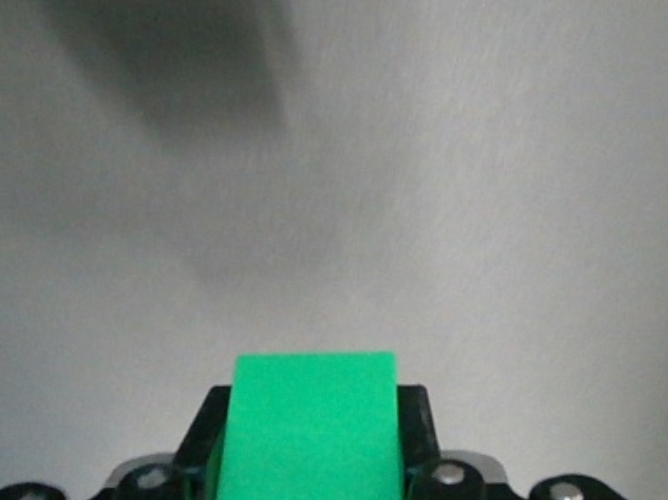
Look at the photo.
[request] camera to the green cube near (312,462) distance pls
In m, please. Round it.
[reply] 0.13 m
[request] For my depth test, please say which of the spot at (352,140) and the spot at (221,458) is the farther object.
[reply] The spot at (352,140)
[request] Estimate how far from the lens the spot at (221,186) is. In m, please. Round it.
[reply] 0.21 m
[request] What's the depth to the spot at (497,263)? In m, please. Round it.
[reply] 0.24 m
